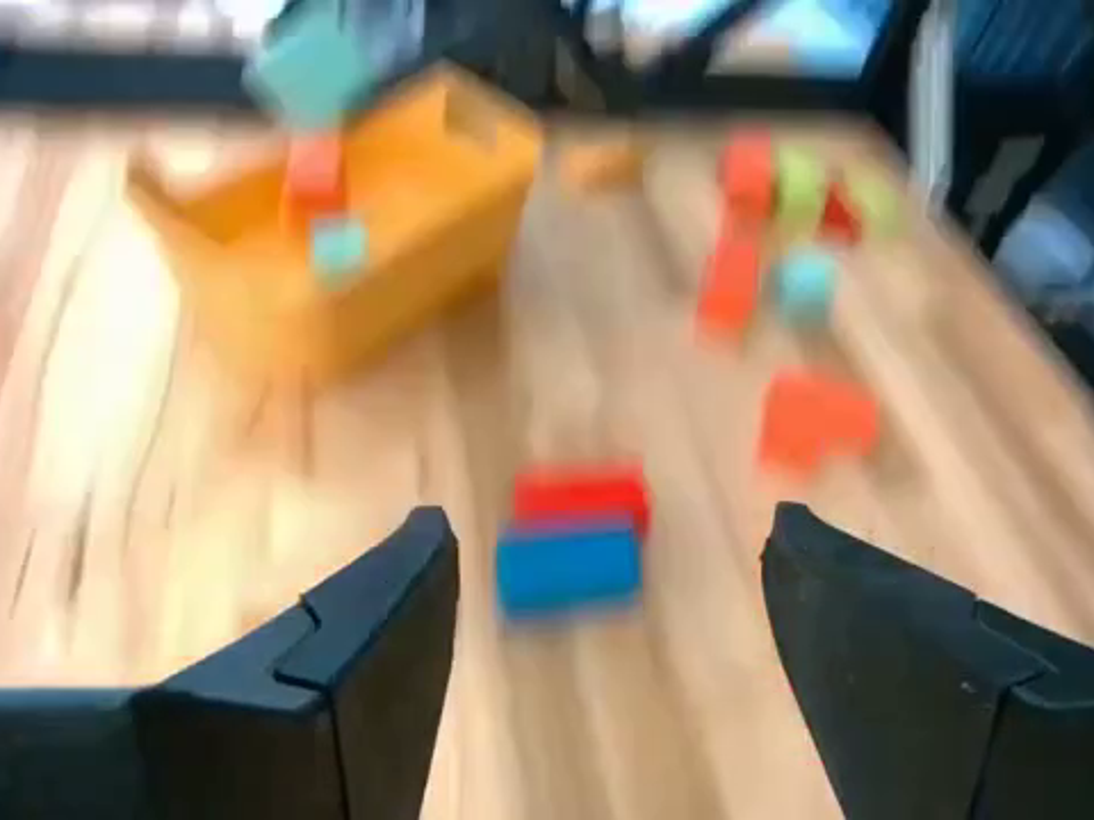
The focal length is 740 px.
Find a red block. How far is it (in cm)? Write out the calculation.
Pixel: (586, 490)
Opposite edges: (513, 501), (648, 501)
Size in the image = 648 - 513 = 135 px
Real size ≈ 6.3 cm
Distance = focal length · real size / size in the image = 740 · 6.3 / 135 = 34.5 cm
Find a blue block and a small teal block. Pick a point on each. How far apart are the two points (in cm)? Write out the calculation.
Blue block: at (566, 561), depth ≈ 31.8 cm
Small teal block: at (803, 292), depth ≈ 45.7 cm
Difference across the image ≈ 20.7 cm
Depth difference = 45.7 - 31.8 = 13.9 cm
Distance = √(difference across the image² + depth difference²) = √(20.7² + 13.9²) = 24.9 cm
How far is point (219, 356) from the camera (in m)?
0.40
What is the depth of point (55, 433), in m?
0.35
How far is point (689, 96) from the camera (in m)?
0.63
